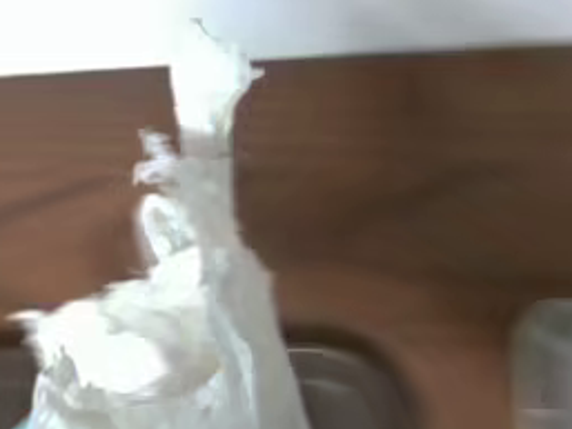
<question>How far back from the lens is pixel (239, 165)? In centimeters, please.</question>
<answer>Looks like 36.2 cm.</answer>
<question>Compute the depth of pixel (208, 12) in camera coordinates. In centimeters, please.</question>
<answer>Approximately 35.3 cm.</answer>
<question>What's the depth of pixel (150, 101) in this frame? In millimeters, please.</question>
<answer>The camera is 381 mm from pixel (150, 101).</answer>
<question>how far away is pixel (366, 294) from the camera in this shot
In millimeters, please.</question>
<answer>That's 332 mm.</answer>
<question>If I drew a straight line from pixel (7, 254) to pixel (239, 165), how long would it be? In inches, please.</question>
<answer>About 4.8 in apart.</answer>
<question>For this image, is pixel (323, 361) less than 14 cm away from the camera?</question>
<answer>no</answer>
